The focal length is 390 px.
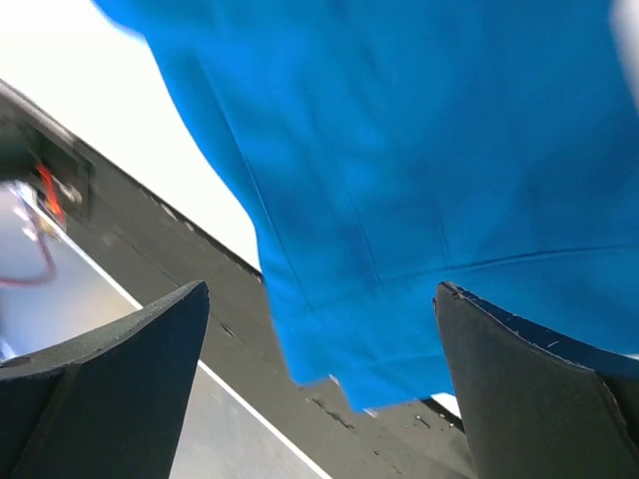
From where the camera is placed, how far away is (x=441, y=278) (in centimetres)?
20.8

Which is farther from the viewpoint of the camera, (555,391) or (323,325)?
(323,325)

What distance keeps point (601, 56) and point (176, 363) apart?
19.0 cm

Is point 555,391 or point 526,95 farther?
point 526,95

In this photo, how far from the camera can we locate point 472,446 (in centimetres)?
11.1

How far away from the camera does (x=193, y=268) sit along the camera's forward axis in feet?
1.09

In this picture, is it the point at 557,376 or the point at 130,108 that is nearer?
the point at 557,376

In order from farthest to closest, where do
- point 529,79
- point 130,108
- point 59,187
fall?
point 59,187
point 130,108
point 529,79

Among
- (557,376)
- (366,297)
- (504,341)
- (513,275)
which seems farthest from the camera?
(366,297)

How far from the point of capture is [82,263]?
44.0 centimetres

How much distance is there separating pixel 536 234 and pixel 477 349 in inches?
3.87

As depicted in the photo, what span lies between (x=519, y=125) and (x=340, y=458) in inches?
10.11

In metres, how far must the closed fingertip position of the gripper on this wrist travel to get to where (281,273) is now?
0.10

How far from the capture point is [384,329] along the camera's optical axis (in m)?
0.23

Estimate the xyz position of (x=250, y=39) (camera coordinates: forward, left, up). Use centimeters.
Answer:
(20.7, 3.6, 10.9)

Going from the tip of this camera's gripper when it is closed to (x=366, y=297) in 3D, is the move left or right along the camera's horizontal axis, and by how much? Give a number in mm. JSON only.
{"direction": "right", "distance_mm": 30}

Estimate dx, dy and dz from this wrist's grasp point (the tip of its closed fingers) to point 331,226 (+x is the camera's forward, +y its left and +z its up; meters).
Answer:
(0.077, -0.009, 0.027)

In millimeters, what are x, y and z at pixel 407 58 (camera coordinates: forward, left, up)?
(176, -41, 84)

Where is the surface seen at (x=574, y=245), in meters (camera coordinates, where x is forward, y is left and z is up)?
(0.172, -0.114, -0.001)

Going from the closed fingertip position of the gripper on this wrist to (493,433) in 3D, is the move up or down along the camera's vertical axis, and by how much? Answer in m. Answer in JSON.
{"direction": "down", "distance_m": 0.031}

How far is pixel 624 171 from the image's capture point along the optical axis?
15.6 cm

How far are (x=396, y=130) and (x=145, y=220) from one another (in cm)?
25.2

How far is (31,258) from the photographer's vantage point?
520 millimetres

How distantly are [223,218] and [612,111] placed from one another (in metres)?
0.24

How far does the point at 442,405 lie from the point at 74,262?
0.42m

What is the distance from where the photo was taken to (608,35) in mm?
147

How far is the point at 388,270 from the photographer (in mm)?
221
